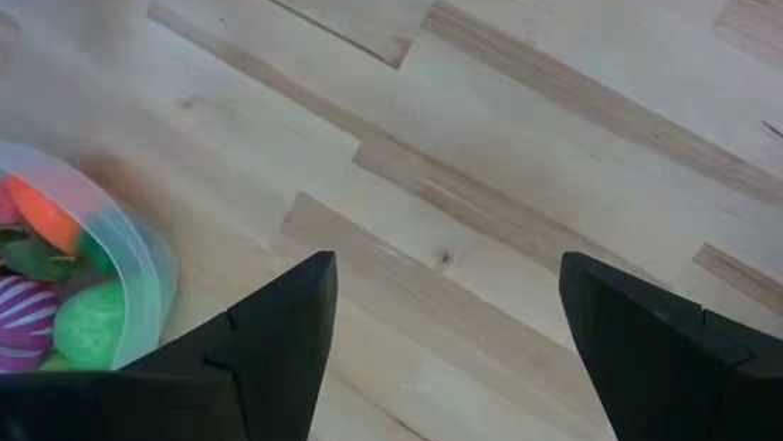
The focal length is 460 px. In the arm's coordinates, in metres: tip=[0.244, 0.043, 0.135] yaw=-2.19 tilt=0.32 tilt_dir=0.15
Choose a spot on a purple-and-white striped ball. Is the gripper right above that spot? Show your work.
Purple-and-white striped ball: pixel (12, 302)
Where the gripper would land: (500, 193)
Error right in the image: about -0.267 m
Error up in the image: about -0.064 m
Image right, in the arm's axes = (cos(yaw), sin(yaw)) = (cos(-2.19), sin(-2.19)) = (-0.580, -0.814)
Image up, in the arm's axes = (-sin(yaw), cos(yaw)) = (0.814, -0.580)
Move = error right * image right + error up * image up = -0.267 * (-0.580, -0.814) + (-0.064) * (0.814, -0.580) = (0.103, 0.254) m
New position = tip + move = (0.244, 0.043) + (0.103, 0.254) = (0.347, 0.297) m
Distance to move = sqrt(0.103^2 + 0.254^2) = 0.274 m
Lined up (within 0.02 m)? 0.274 >= 0.02, so no
